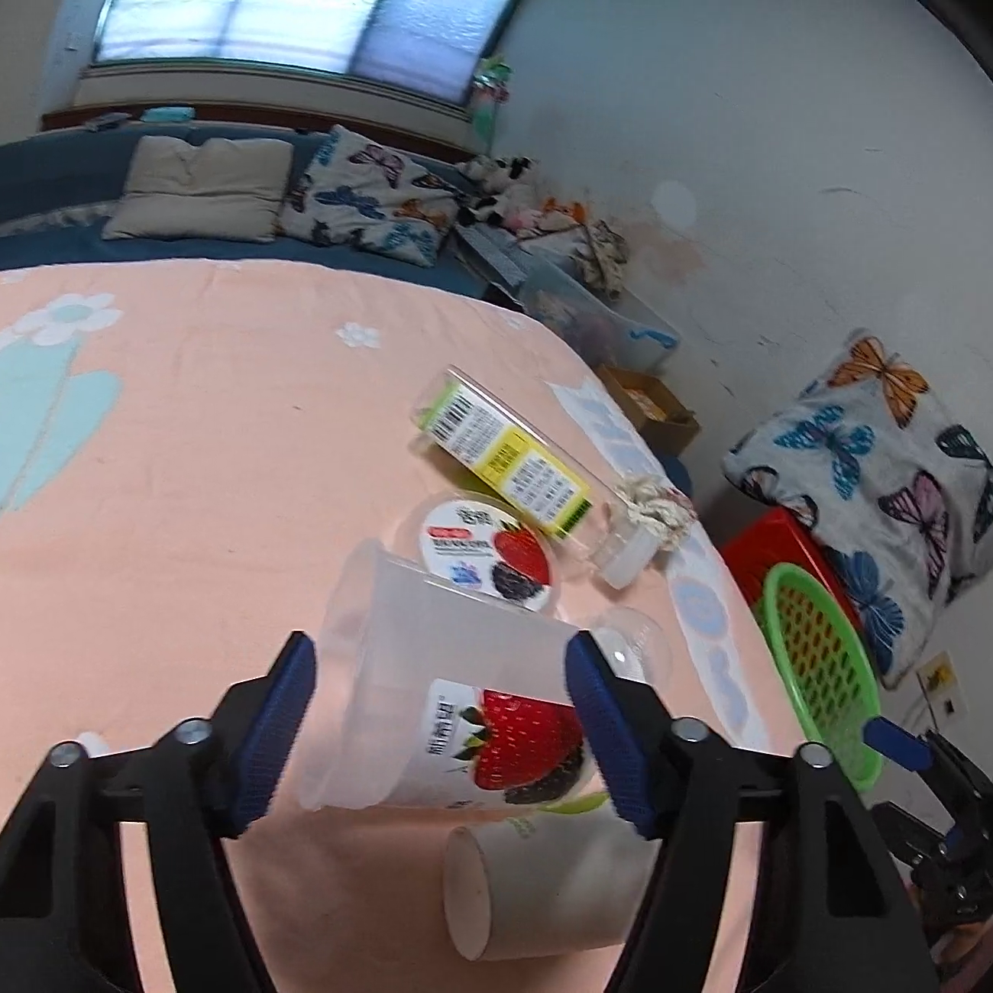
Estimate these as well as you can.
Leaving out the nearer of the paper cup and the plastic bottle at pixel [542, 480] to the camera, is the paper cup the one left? no
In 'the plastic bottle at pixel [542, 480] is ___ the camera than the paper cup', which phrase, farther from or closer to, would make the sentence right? farther from
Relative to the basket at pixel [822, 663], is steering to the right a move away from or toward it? toward
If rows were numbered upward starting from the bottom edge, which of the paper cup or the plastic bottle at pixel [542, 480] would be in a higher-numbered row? the plastic bottle
